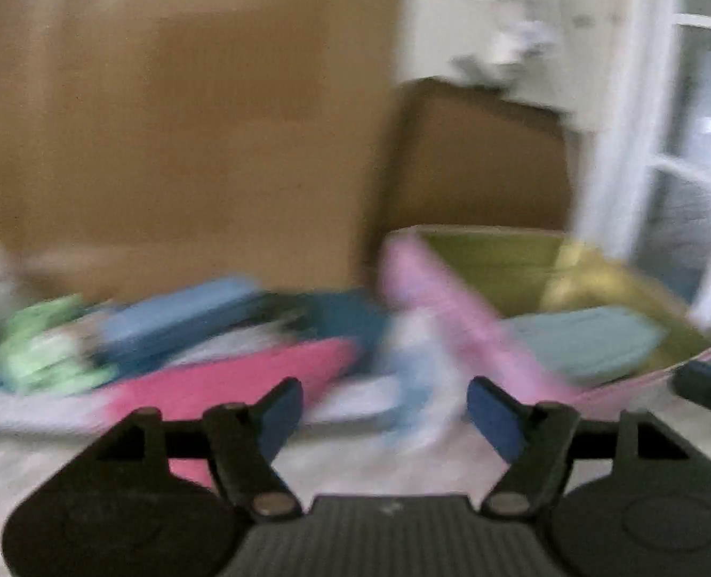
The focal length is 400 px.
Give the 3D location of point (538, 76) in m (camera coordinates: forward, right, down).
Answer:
(0.464, 0.255, -0.307)

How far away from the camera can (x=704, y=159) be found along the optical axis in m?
0.397

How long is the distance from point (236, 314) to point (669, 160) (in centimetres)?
65.9

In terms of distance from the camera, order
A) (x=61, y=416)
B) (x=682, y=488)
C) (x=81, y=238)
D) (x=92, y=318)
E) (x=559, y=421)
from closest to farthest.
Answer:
(x=682, y=488), (x=559, y=421), (x=61, y=416), (x=92, y=318), (x=81, y=238)

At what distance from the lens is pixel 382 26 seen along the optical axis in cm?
37.4

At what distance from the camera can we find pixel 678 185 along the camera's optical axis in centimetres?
45.4

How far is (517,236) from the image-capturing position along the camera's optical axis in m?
0.510

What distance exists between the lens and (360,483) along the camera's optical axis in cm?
22.2

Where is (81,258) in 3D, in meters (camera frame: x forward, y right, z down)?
(0.390, -0.329, -0.036)

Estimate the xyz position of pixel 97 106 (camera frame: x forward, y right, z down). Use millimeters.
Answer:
(323, -280, -191)

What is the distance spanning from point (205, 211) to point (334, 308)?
18.4 cm

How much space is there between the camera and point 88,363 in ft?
0.893

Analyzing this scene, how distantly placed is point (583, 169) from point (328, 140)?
1.345ft

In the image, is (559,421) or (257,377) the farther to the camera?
(257,377)

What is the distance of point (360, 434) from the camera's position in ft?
0.857

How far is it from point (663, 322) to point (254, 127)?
1.744 ft

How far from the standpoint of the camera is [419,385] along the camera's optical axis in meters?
0.247

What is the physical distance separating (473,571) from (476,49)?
0.531m

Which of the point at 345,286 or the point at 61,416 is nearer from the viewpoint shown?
the point at 61,416

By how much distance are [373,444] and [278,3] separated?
421mm

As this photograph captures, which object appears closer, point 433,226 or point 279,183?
point 279,183

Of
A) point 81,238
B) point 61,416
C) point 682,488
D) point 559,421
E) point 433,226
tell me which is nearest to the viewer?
point 682,488

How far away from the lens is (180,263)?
43.5 cm
